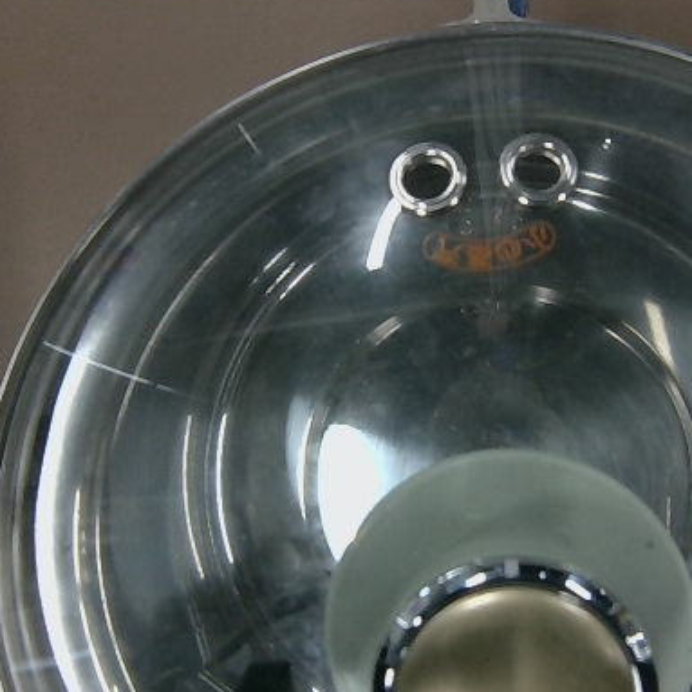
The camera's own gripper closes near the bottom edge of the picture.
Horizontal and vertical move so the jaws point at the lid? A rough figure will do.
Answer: 2 centimeters right, 9 centimeters up
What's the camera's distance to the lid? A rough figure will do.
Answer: around 25 centimeters
